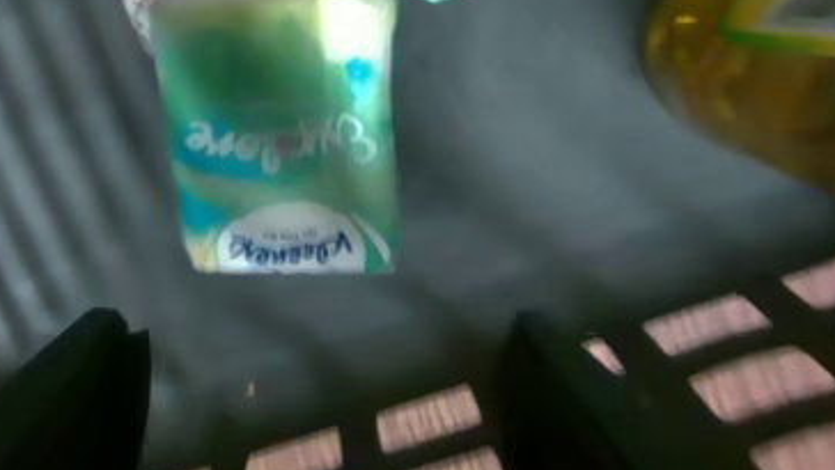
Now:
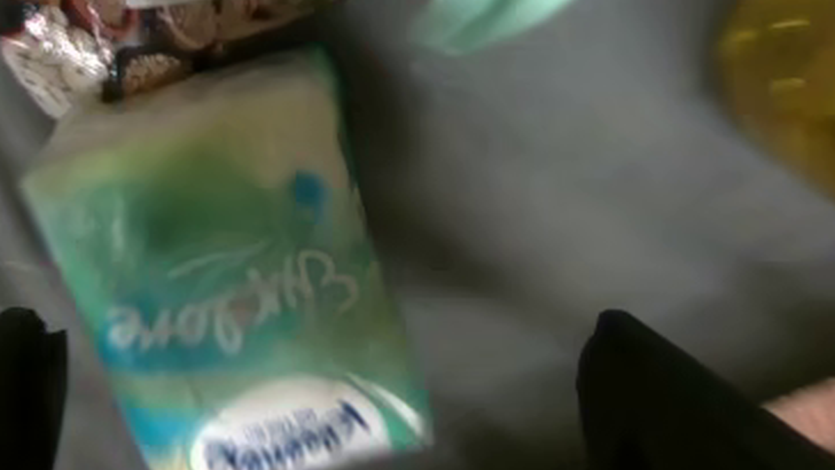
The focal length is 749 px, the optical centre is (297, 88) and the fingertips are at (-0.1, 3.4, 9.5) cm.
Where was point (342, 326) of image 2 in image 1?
[356, 175]
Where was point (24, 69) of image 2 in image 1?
[137, 15]
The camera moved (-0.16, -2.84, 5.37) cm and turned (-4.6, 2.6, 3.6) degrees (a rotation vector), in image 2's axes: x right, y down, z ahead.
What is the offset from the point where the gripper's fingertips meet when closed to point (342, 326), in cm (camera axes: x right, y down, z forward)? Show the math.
Same point in image 1: (356, 175)
Lens distortion: small
Without the rotation = (356, 175) rotated by (4.6, -2.6, -3.6) degrees = (325, 112)
Parallax in y = 112 - 326 = -214 px
Pixels from centre = 112 - 88 = 24 px
Depth = (focal length * move down - pixels from centre * move ahead) / parallax = (749 * (-2.84) - 24 * 5.37) / (-214) = (-2127.16 - 128.88) / (-214) = -2256.04 / (-214) = 10.5 cm
Right of the camera = (x - centre x) * depth / focal length = (342 - 297) * 10.5 / 749 = 0.6 cm
Down from the camera = (y - centre y) * depth / focal length = (326 - 88) * 10.5 / 749 = 3.3 cm
From the fingertips = (right, down, depth) - fingertips = (0.6, 3.3, 10.5) - (-0.1, 3.4, 9.5) = (0.7, -0.1, 1.0) cm
Would closing now pinch that exact spot? maybe
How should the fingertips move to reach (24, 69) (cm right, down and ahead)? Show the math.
Same point in image 1: (137, 15)
Lens distortion: small
Without the rotation = (137, 15) rotated by (4.6, -2.6, -3.6) degrees = (93, -36)
Parallax in y = -36 - 69 = -105 px
Pixels from centre = -36 - 88 = -124 px
Depth = (focal length * move down - pixels from centre * move ahead) / parallax = (749 * (-2.84) - (-124) * 5.37) / (-105) = (-2127.16 - (-665.88)) / (-105) = -1461.28 / (-105) = 13.9 cm
Right of the camera = (x - centre x) * depth / focal length = (24 - 297) * 13.9 / 749 = -5.1 cm
Down from the camera = (y - centre y) * depth / focal length = (69 - 88) * 13.9 / 749 = -0.4 cm
From the fingertips = (right, down, depth) - fingertips = (-5.1, -0.4, 13.9) - (-0.1, 3.4, 9.5) = (-5.0, -3.8, 4.4) cm
Would closing now pinch that exact spot? no
